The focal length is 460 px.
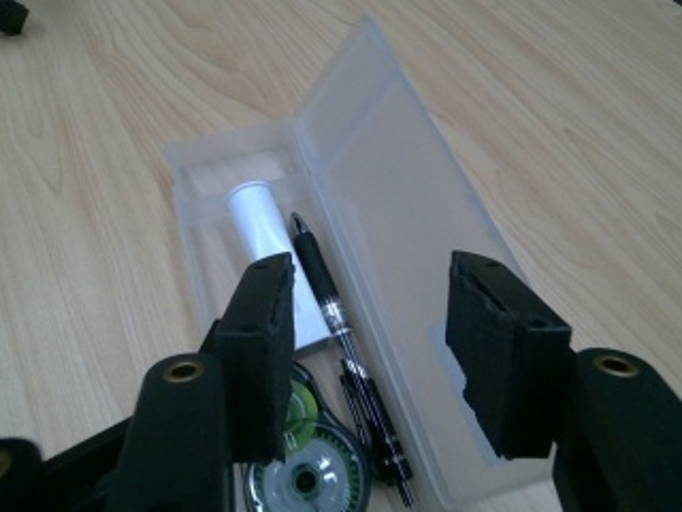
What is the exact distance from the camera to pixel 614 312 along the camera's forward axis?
0.238m

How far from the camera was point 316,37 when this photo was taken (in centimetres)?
33.4

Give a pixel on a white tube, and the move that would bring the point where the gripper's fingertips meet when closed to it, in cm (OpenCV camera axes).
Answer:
[258,218], offset (-4.7, -2.5, 11.3)

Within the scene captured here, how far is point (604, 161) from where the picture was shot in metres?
0.289

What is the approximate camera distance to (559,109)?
0.310 metres

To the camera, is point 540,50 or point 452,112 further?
point 540,50

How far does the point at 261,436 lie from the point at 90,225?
0.713 feet

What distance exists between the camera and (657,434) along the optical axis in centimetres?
5.6

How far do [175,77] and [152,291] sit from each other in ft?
0.517

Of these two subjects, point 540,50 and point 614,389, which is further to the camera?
point 540,50

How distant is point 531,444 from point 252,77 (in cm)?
29.3

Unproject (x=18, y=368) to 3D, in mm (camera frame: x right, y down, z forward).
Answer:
(-148, 51, 208)

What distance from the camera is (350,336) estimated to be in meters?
0.213

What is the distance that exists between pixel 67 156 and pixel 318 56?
0.176 metres

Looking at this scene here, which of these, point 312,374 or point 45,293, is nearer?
point 312,374

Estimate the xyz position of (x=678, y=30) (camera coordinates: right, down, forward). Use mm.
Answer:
(261, -174, 359)

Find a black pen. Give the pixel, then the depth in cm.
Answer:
(335, 310), 21.6 cm

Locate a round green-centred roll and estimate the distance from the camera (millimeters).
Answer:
(310, 470), 180 millimeters

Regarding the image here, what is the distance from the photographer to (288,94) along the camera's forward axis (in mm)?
304

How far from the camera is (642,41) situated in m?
0.351
